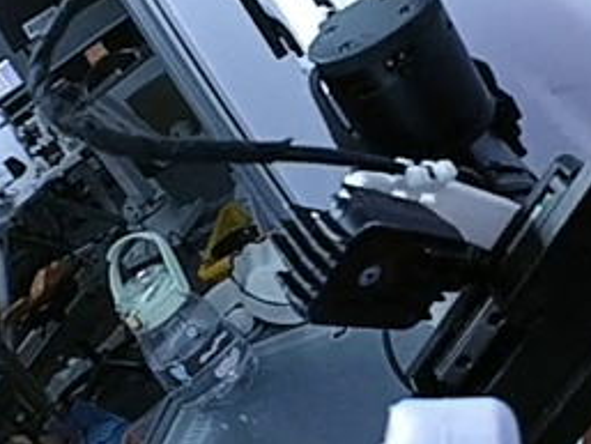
Would you say the spot at <19, 277> sits under 8.5 m away from the camera? Return JSON.
Answer: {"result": true}
Give the depth of the spot at <42, 442> relative to the camera. (Unit: meters) Return JSON.
Answer: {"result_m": 3.17}
Check: the spot at <336, 304> nearer than 0.1 m to camera? Return JSON.
Answer: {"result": false}
Tell me if the spot at <58, 222> is nearer to the camera than 6 m. Return JSON.
Answer: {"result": true}
Find the depth of the spot at <31, 431>. (Unit: meters) Return JSON.
Answer: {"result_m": 3.21}
what depth is the spot at <196, 380> at
(Unit: meters) Return JSON.
Answer: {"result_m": 0.91}
I'd like the distance from the camera to the spot at <553, 58>. (Unit: meters) Return JSON.
Answer: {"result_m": 0.73}
